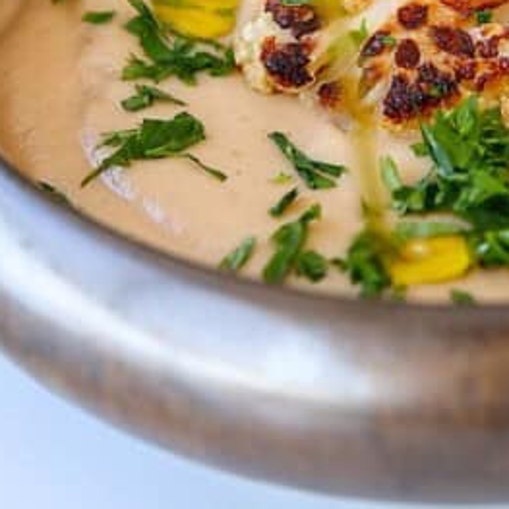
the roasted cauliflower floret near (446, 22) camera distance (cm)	35.9
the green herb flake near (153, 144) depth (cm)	35.2
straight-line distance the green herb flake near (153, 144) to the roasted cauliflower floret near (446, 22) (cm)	4.4
